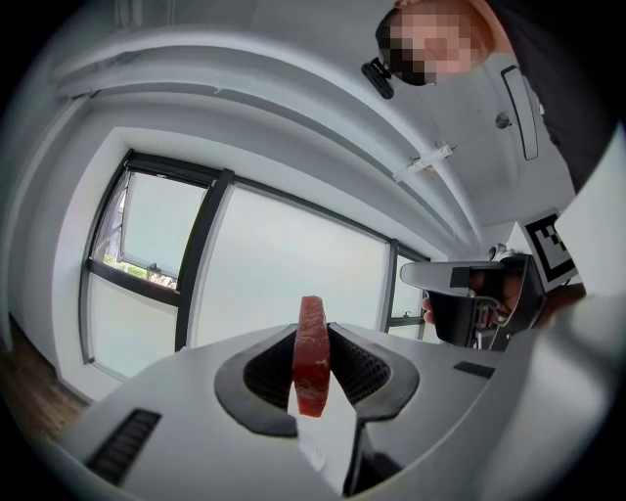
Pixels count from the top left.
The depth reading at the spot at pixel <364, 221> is 1244 millimeters.
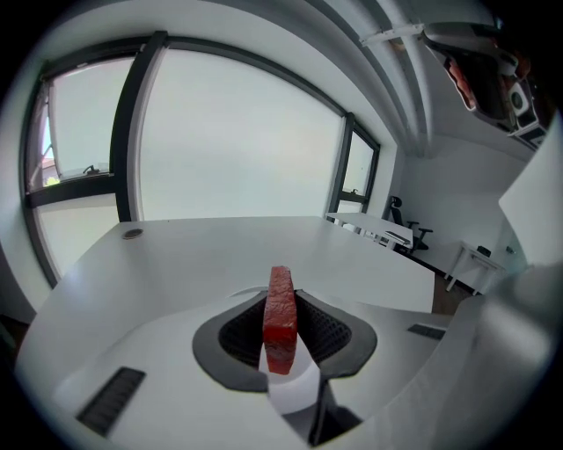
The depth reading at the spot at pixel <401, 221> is 1692 millimeters.
